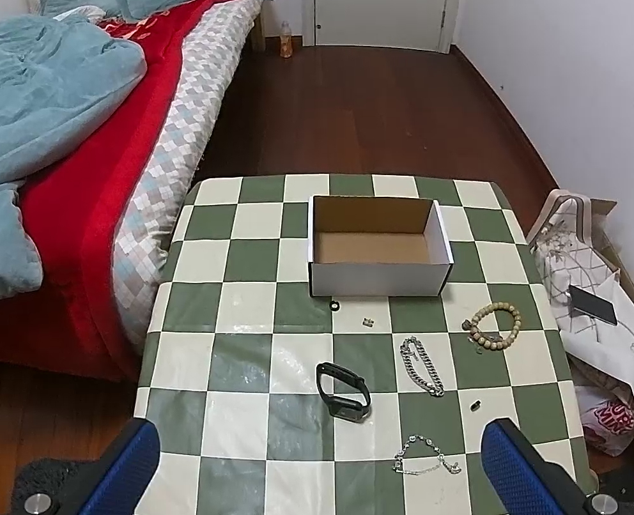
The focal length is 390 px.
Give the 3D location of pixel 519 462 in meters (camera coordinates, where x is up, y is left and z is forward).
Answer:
(-0.050, -0.052, 0.080)

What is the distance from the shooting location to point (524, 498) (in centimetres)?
7.4

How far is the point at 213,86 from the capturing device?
38.45 inches

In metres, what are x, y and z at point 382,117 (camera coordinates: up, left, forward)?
(0.634, -0.289, 1.666)

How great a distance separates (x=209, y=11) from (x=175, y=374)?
1.543m

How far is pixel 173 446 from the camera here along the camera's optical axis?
1.291ft

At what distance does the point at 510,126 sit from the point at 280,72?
4.004 feet

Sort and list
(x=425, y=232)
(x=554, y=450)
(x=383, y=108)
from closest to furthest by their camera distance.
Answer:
(x=554, y=450) → (x=425, y=232) → (x=383, y=108)

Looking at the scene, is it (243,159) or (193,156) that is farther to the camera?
(243,159)

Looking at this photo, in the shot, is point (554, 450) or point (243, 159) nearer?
point (554, 450)

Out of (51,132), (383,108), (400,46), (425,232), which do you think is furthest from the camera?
(400,46)

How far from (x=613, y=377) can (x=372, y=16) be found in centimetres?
230.3

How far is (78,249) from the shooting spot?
53.2cm

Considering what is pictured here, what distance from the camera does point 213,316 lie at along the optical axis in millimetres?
506

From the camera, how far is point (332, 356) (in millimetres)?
470

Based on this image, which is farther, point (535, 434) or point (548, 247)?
point (548, 247)

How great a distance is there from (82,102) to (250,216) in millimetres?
507

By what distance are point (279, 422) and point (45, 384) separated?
875 mm

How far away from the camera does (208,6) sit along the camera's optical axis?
141.7 cm

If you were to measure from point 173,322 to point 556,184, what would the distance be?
56.05 inches

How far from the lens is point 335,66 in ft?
6.706

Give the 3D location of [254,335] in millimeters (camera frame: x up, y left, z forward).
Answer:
(-99, 80, 489)

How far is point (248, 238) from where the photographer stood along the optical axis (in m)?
0.595
